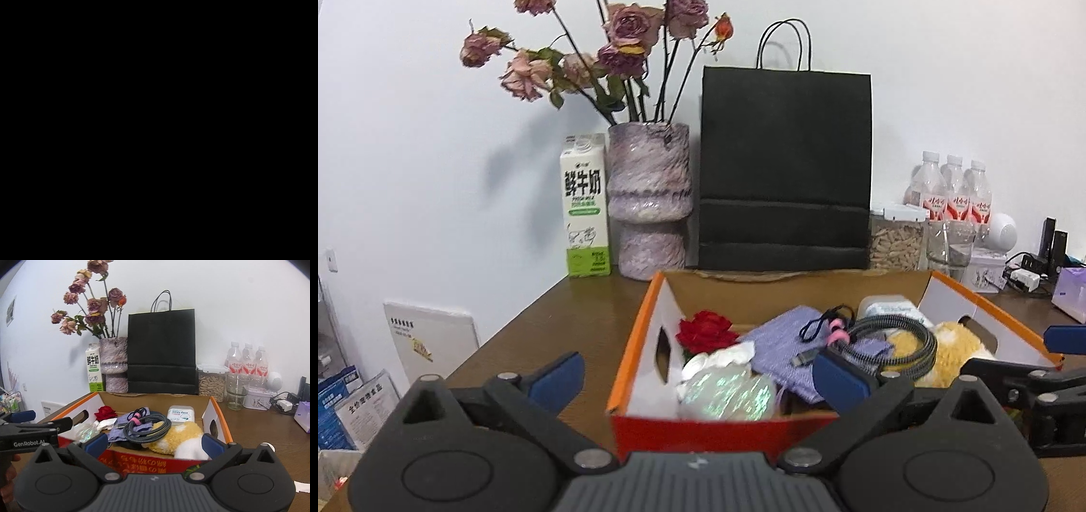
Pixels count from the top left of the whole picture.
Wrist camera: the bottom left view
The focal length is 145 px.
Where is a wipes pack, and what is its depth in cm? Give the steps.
Location: (181, 414)
Edge pixels: (167, 414), (194, 414)
Apparent span = 194 − 167 = 27 px
Real span ≈ 6.2 cm
Distance from the camera = focal length × real span ÷ apparent span = 145 × 6.2 ÷ 27 = 33.3 cm
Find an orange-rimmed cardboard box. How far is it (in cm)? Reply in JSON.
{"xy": [221, 415], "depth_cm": 24.7}
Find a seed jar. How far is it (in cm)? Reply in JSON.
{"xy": [211, 384], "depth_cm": 46.9}
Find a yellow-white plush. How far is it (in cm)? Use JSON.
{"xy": [174, 441], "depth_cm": 23.0}
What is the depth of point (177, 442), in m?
0.227
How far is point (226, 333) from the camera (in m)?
0.480
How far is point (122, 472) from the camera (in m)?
0.188
